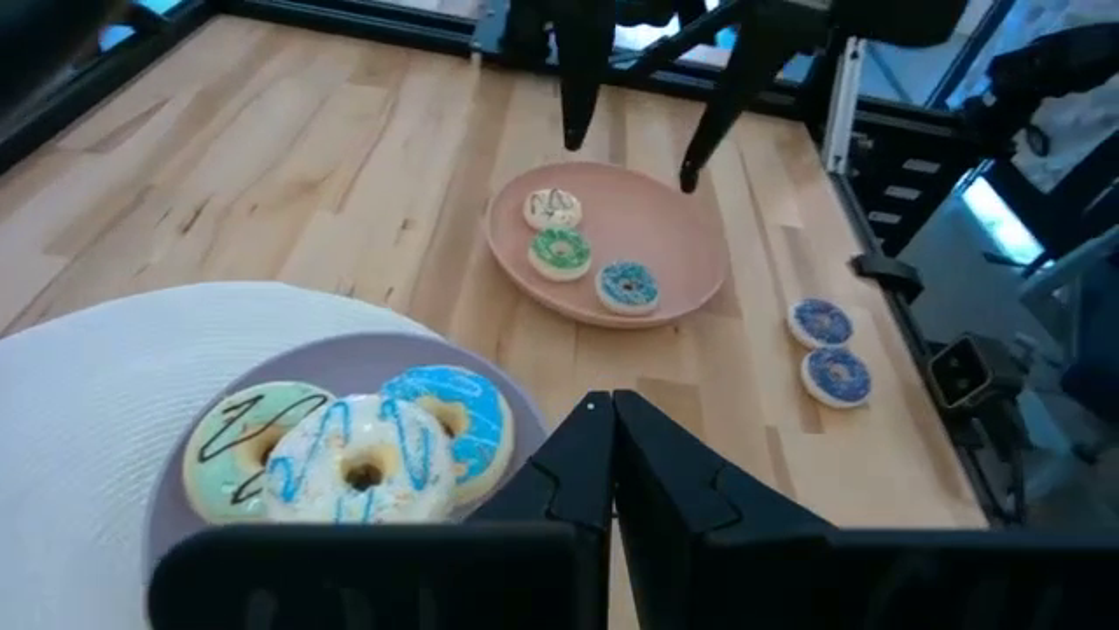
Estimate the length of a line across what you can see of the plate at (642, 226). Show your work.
Real size ≈ 19.3 cm
Edge pixels: (488, 210), (721, 281)
Size in the image = sqrt((721 - 488)^2 + (281 - 210)^2) = 244 px
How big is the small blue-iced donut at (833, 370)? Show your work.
Real size ≈ 4.9 cm
Edge pixels: (803, 378), (869, 378)
Size in the image = 869 - 803 = 66 px
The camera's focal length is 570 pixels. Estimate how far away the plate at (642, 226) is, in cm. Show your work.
Depth = focal length * real size / size in the image = 570 * 19.3 / 244 = 45.1 cm
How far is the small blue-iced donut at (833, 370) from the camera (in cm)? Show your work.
Depth = focal length * real size / size in the image = 570 * 4.9 / 66 = 42.3 cm
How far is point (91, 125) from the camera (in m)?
0.482
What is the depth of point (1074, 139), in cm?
211.5
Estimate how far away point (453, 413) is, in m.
0.316
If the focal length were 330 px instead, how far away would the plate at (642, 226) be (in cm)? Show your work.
Depth = focal length * real size / size in the image = 330 * 19.3 / 244 = 26.1 cm
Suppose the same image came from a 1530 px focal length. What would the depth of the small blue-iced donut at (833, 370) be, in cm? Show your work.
Depth = focal length * real size / size in the image = 1530 * 4.9 / 66 = 113.6 cm
